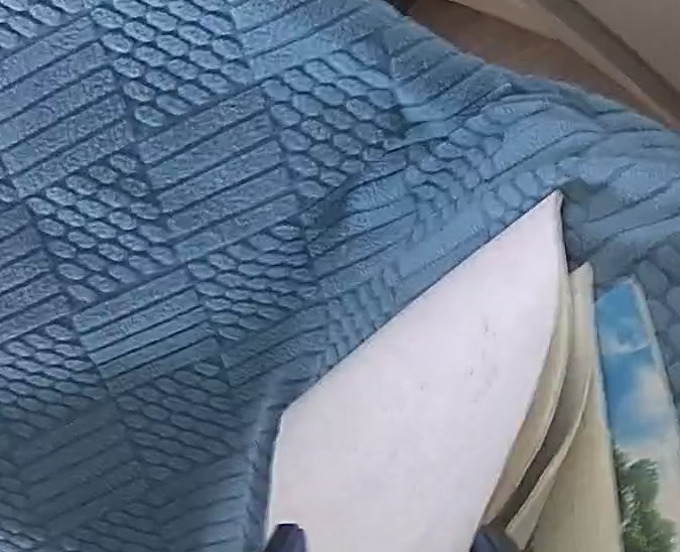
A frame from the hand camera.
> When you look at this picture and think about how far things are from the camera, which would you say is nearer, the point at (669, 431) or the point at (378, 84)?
the point at (669, 431)
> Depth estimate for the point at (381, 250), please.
approximately 342 mm
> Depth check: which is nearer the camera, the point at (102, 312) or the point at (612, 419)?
the point at (612, 419)
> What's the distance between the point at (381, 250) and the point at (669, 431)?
approximately 180 mm
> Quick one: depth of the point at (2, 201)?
approximately 299 mm
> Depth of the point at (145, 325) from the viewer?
approximately 339 mm
